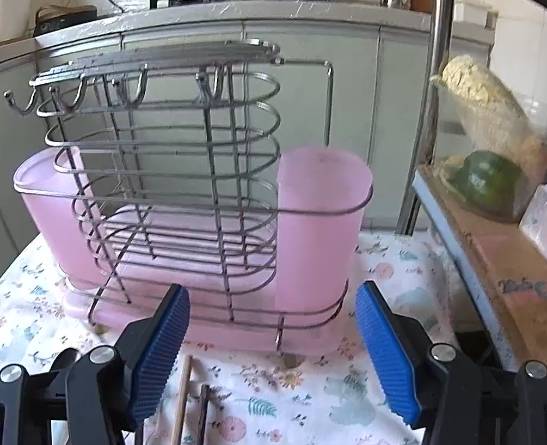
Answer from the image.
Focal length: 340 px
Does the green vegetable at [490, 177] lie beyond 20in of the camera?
Nope.

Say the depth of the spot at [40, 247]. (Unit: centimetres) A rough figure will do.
37cm.

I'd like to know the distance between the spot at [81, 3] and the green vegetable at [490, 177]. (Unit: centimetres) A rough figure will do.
181cm.

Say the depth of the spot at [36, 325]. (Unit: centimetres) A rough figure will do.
28cm.

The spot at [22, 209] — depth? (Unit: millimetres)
923mm.

